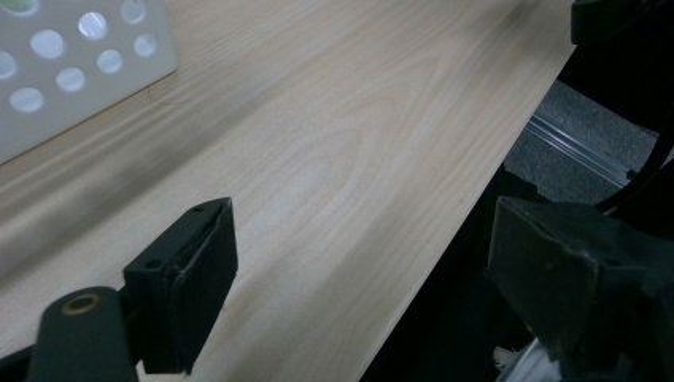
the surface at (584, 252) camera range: 63 millimetres
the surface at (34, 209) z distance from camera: 121 millimetres
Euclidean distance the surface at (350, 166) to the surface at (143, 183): 84 millimetres
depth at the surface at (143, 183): 132 millimetres
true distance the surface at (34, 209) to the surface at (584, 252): 163 millimetres
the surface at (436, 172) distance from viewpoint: 160 millimetres
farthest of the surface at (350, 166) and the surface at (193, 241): the surface at (350, 166)
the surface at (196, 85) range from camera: 161 millimetres
